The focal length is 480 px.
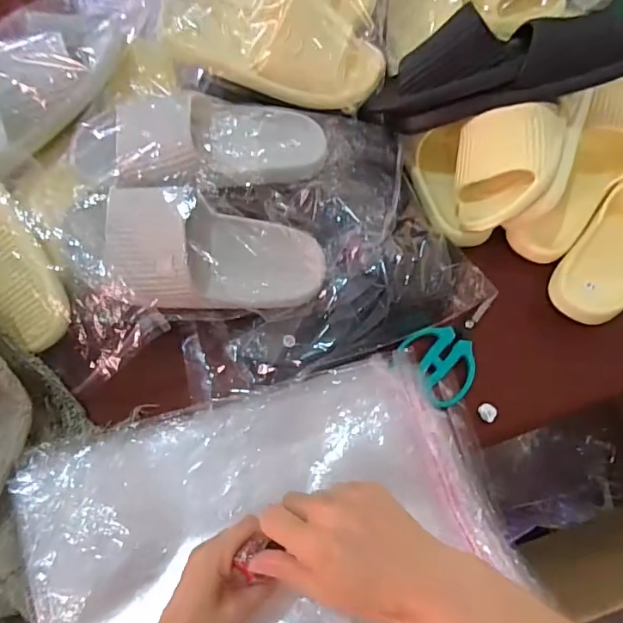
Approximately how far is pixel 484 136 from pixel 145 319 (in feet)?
1.400

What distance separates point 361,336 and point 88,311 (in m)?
0.265

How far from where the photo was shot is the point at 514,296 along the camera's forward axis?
1.935 feet

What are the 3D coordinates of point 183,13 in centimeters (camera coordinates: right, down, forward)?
(-15.1, -34.5, 58.6)

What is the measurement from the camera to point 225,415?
472mm

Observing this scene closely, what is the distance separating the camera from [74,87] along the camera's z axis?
524 mm

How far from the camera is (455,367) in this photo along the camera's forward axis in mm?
545

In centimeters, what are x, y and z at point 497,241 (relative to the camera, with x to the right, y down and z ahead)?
(22.9, -8.5, 62.4)

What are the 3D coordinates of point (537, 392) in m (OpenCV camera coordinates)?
(0.249, 0.091, 0.547)

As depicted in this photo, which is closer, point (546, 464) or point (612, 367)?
point (612, 367)

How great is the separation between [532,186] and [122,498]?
0.519 meters

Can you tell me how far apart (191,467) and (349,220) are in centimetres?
29.5

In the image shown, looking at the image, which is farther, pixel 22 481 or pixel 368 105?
pixel 368 105

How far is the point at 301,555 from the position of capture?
0.971ft

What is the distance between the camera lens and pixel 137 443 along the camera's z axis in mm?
446

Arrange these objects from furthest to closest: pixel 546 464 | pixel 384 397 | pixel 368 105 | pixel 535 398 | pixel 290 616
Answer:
pixel 546 464 → pixel 368 105 → pixel 535 398 → pixel 384 397 → pixel 290 616

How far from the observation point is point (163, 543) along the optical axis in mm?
417

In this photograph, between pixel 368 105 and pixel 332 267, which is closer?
pixel 332 267

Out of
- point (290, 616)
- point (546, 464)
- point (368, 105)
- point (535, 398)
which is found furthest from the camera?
point (546, 464)

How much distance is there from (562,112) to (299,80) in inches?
11.64

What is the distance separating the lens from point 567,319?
0.583m

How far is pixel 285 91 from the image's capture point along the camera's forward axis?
0.562 metres
